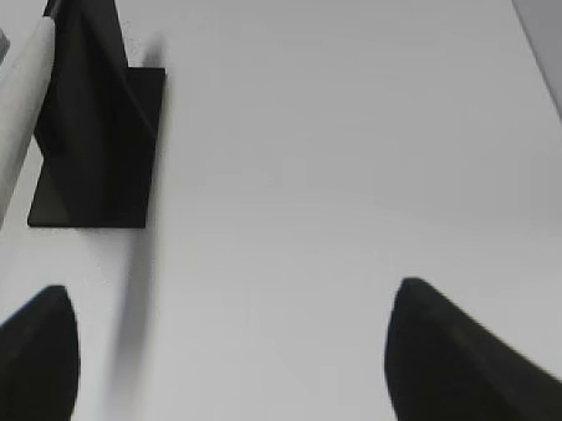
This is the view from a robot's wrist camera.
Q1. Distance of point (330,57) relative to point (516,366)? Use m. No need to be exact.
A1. 0.46 m

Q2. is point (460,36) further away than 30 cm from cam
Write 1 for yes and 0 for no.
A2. 1

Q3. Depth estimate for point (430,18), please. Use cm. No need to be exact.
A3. 55 cm

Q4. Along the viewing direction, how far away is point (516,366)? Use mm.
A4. 86 mm

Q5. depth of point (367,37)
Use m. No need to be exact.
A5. 0.54 m

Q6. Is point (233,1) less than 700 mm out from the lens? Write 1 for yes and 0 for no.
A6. 1

